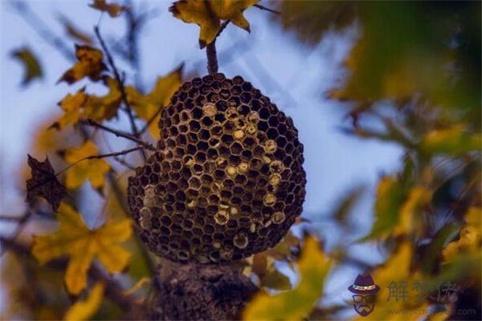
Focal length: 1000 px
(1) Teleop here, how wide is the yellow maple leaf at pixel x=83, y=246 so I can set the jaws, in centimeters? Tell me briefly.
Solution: Around 5.2 centimeters across.
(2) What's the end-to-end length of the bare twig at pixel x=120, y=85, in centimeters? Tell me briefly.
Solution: Looks like 8.3 centimeters.
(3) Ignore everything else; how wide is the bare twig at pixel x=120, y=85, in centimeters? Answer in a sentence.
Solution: I'd estimate 0.3 centimeters.
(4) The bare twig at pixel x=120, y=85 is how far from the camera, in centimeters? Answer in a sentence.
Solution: It's 60.2 centimeters away.
